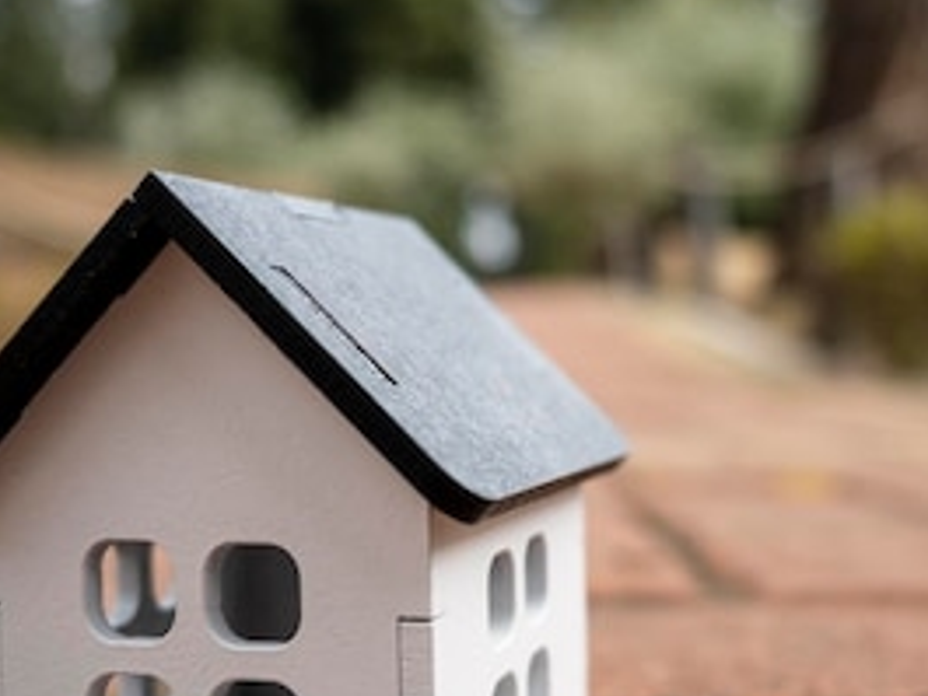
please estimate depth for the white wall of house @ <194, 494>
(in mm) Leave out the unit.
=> 269
